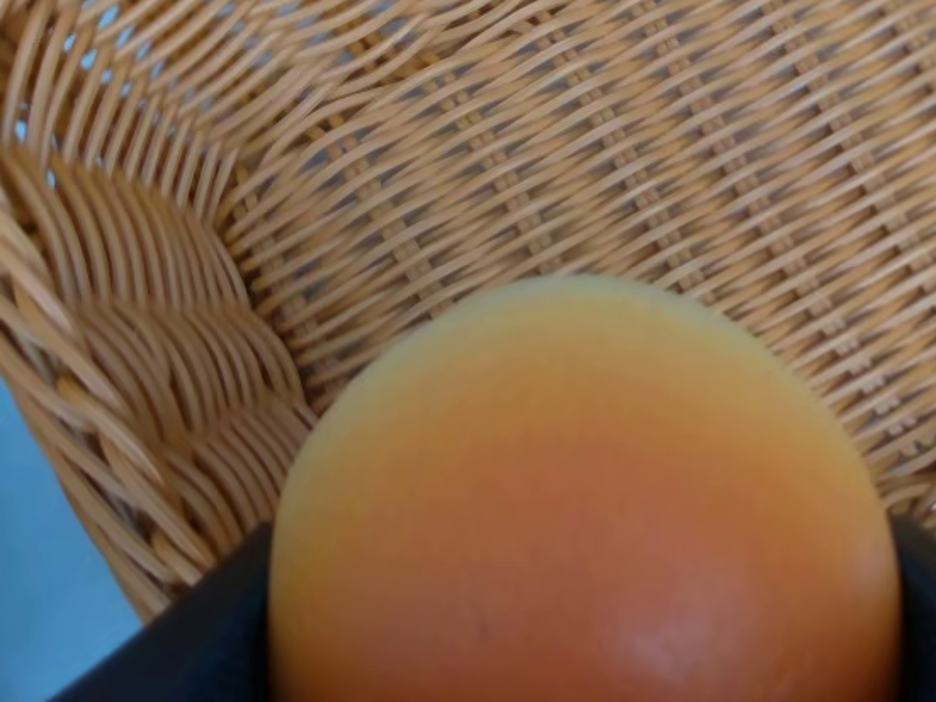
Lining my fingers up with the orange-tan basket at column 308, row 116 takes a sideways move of 5 cm left.
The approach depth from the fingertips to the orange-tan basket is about 10 cm.
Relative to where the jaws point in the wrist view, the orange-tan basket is 3 cm up.
